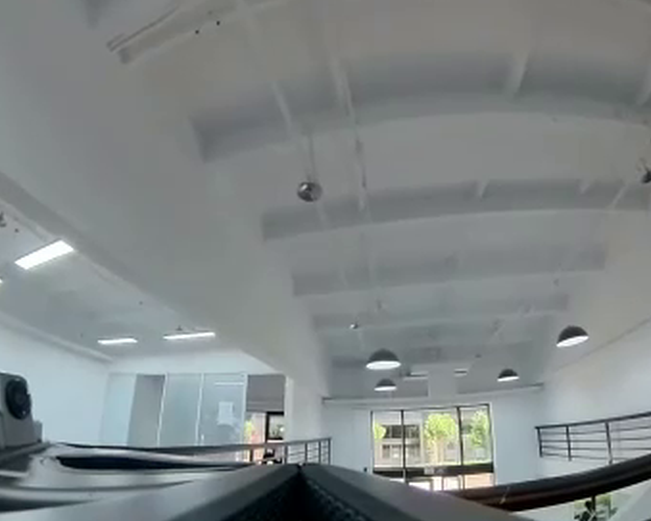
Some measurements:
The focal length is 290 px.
Q1. From this vantage point, how far off is the spot at column 313, row 418, in feet?
A1. approximately 20.4 ft

Q2. The spot at column 60, row 316 is how far from the camera, in feet?
A2. approximately 16.8 ft

Q3. If I'm looking through this camera, how far away is the spot at column 313, row 127, in feet?
A3. approximately 8.1 ft

Q4. Farther one, the spot at column 363, row 318 or the spot at column 327, row 241?
A4. the spot at column 363, row 318

Q5. distance from camera to the spot at column 509, row 331, in feet?
A5. approximately 19.9 ft

Q6. Estimate how far the spot at column 60, row 316 lies from the spot at column 363, row 318 in the physical scene. Use feet.
A6. approximately 22.8 ft

Q7. Estimate the camera's range to the spot at column 554, row 231. Use feet.
A7. approximately 12.3 ft

